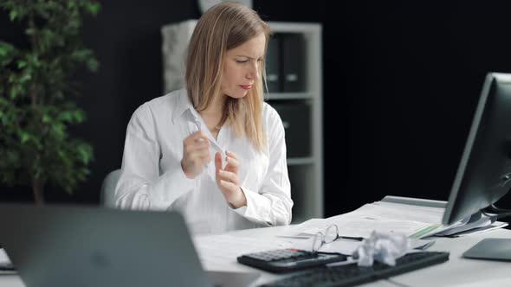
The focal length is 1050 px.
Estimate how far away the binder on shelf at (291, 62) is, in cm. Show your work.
Edges: (293, 33), (293, 92)
Actual span parallel to the image plane ≈ 24.3 cm
Apparent span = 92 - 33 = 59 px
Depth = focal length · actual span / apparent span = 1050 · 24.3 / 59 = 432.5 cm
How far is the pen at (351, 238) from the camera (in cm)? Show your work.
Edges: (338, 237), (363, 239)
Actual span parallel to the image plane ≈ 5.5 cm
Apparent span = √((363 - 338)² + (239 - 237)²) = 25 px
Depth = focal length · actual span / apparent span = 1050 · 5.5 / 25 = 231.0 cm
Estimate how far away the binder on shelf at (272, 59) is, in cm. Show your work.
Edges: (272, 34), (273, 92)
Actual span parallel to the image plane ≈ 23.4 cm
Apparent span = √((273 - 272)² + (92 - 34)²) = 58 px
Depth = focal length · actual span / apparent span = 1050 · 23.4 / 58 = 423.6 cm
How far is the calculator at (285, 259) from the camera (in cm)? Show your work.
Edges: (242, 264), (346, 255)
Actual span parallel to the image plane ≈ 20.3 cm
Apparent span = √((346 - 242)² + (264 - 255)²) = 104 px
Depth = focal length · actual span / apparent span = 1050 · 20.3 / 104 = 205.0 cm
